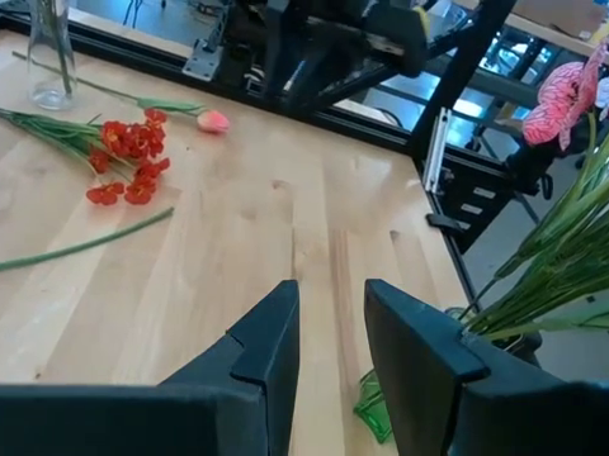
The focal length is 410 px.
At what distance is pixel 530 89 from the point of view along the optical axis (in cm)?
250.9

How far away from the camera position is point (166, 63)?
70.3cm

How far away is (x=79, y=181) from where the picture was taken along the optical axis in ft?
1.464

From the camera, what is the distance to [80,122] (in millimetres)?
527

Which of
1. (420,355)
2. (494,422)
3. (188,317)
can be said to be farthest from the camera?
(188,317)

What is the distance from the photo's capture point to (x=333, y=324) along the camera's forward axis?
1.380 ft

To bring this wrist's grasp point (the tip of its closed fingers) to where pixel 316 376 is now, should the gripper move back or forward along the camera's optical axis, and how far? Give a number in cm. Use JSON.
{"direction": "forward", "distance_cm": 25.9}

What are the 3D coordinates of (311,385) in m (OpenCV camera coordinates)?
(0.006, 0.139, 0.360)

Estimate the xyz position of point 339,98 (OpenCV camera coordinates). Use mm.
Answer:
(61, -231, 735)

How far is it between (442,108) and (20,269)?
67.8cm

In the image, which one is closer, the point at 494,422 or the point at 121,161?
the point at 494,422

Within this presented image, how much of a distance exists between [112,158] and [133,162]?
0.024 metres

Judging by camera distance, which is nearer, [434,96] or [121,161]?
[121,161]

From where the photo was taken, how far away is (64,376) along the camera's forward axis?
0.295 metres

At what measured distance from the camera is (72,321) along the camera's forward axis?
329mm

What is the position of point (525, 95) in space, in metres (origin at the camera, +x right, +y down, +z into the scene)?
(1.337, -0.802, 2.521)

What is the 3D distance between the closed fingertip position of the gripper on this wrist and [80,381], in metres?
0.272

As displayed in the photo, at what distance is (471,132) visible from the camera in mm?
3289

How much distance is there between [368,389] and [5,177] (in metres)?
0.421

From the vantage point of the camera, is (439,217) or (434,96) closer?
(439,217)

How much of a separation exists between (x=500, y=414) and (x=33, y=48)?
614 mm

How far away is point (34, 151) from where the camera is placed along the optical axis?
0.457m

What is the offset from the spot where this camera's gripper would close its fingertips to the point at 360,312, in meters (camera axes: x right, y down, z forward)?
(0.054, 0.071, 0.337)

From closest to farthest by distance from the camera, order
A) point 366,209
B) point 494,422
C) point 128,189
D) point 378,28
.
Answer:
point 494,422 → point 378,28 → point 128,189 → point 366,209

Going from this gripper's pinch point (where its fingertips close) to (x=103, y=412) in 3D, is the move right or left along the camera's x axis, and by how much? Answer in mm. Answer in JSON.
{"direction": "left", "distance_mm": 24}

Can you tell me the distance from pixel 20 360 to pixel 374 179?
1.757 ft
